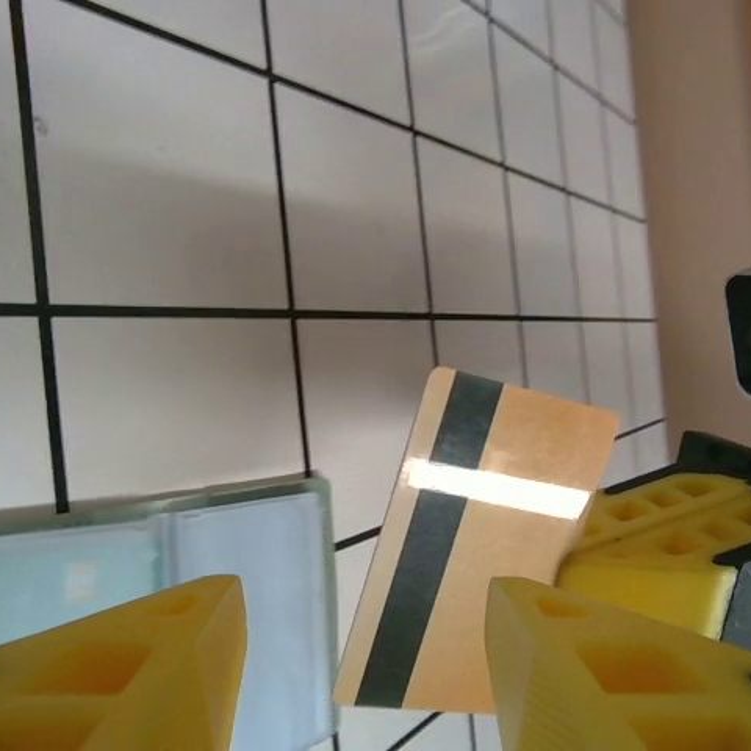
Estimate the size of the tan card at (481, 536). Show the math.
Real span ≈ 8.4 cm
Endpoints: (429, 709), (527, 390)
Span in pixels = √((527 - 429)² + (709 - 390)²) = 334 px
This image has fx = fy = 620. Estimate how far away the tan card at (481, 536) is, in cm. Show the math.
Distance = focal length × real span / span in pixels = 620 × 8.4 / 334 = 15.6 cm
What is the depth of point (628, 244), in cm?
58.3
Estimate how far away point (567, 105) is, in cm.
49.4
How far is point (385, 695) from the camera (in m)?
0.152
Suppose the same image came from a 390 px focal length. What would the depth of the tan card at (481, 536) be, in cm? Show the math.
Distance = focal length × real span / span in pixels = 390 × 8.4 / 334 = 9.8 cm
